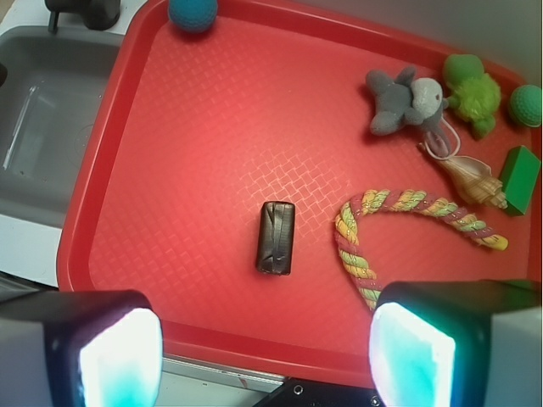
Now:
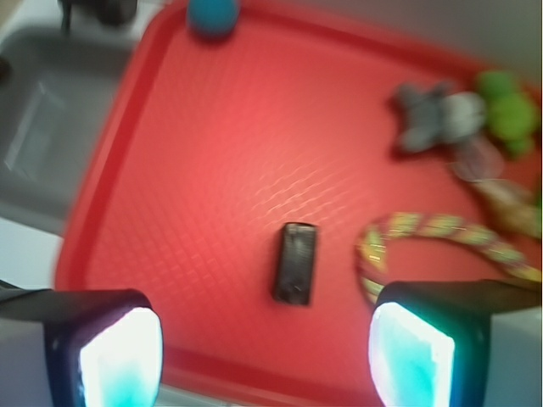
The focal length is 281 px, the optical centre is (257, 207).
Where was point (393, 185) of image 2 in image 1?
[366, 165]
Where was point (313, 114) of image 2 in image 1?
[290, 102]
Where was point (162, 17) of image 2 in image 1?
[143, 15]
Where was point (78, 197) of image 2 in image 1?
[74, 189]
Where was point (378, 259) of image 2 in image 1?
[353, 233]
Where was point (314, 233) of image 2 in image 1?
[292, 211]
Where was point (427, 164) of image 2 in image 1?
[397, 144]
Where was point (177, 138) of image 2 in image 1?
[164, 130]
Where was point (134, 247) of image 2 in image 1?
[129, 233]
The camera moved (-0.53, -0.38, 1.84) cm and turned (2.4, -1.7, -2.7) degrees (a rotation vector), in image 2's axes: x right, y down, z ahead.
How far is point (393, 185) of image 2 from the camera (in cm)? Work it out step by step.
In image 1: (366, 165)
Lens distortion: small
Without the rotation = (366, 165) rotated by (-2.4, 1.7, 2.7) degrees = (377, 182)
Disparity in x = 377 - 393 = -16 px
Pixels from centre = 377 - 257 = 120 px
Depth = (focal length * move right - pixels from centre * move ahead) / disparity = (281 * (-0.53) - 120 * 1.84) / (-16) = (-148.93 - 220.8) / (-16) = -369.73 / (-16) = 23.1 cm
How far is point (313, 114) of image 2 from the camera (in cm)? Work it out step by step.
In image 1: (290, 102)
Lens distortion: small
Without the rotation = (290, 102) rotated by (-2.4, 1.7, 2.7) degrees = (303, 117)
Disparity in x = 303 - 313 = -10 px
Pixels from centre = 303 - 257 = 46 px
Depth = (focal length * move right - pixels from centre * move ahead) / disparity = (281 * (-0.53) - 46 * 1.84) / (-10) = (-148.93 - 84.64) / (-10) = -233.57 / (-10) = 23.4 cm
